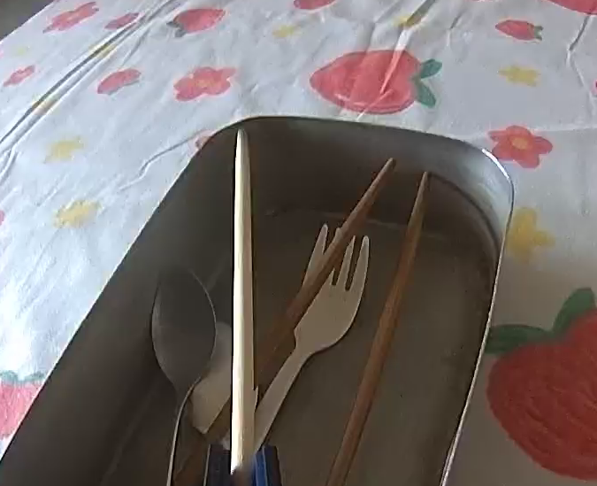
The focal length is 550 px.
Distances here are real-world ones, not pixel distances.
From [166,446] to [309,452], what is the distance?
0.053 meters

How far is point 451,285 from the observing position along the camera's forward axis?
0.219 meters

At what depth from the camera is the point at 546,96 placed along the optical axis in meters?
0.304

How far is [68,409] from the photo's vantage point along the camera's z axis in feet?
0.520

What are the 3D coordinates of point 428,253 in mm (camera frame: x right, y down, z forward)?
(56, 4, 231)

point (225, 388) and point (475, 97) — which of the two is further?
point (475, 97)

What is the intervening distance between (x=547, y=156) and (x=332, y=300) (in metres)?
0.150

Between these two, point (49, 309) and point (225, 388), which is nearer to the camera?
point (225, 388)

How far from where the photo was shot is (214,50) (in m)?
0.396

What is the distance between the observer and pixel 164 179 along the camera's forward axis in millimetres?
295

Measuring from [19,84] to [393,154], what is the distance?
379mm

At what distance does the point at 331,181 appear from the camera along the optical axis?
0.239 m

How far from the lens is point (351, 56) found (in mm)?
359

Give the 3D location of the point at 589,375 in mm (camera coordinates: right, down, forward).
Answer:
(113, 46, 184)

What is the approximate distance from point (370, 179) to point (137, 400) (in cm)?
13.1

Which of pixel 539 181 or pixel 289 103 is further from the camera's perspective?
pixel 289 103

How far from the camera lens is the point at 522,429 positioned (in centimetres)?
17.5

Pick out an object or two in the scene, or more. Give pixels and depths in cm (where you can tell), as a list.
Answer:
- pale cream chopstick (242, 300)
- steel rectangular tray (456, 404): 18.5 cm
